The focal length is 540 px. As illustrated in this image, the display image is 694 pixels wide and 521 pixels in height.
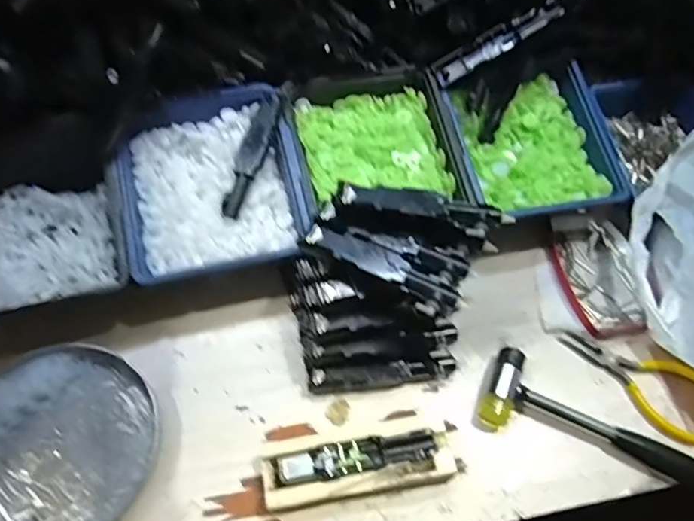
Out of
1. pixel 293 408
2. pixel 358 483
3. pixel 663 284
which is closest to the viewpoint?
pixel 358 483

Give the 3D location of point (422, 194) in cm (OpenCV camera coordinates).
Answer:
(5.6, -4.8, 39.9)

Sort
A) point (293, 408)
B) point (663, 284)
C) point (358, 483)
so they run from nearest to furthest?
point (358, 483) < point (293, 408) < point (663, 284)

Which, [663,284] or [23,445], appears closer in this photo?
[23,445]

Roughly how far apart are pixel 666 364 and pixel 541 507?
16.9 centimetres

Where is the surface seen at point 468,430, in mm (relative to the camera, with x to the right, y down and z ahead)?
(97, 136, 431)

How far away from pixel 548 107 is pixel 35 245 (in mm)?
495

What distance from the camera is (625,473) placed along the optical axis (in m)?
0.42

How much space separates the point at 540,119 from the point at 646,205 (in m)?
0.13

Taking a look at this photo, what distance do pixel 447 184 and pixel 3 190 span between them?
399mm

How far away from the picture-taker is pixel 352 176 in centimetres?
48.8

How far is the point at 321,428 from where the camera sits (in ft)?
1.39

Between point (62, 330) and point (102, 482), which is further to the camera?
point (62, 330)

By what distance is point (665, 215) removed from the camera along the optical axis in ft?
1.61

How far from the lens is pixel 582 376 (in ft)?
1.50

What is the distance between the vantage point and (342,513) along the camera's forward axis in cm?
39.1

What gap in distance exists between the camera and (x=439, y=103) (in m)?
0.51

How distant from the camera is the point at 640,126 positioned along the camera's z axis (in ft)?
1.84

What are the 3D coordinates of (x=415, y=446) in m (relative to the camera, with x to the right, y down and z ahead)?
(0.051, 0.139, 0.402)

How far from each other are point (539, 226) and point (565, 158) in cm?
7.1

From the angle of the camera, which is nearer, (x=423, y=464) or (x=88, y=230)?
(x=423, y=464)

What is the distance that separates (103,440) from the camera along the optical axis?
0.41m

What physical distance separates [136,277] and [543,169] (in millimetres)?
374
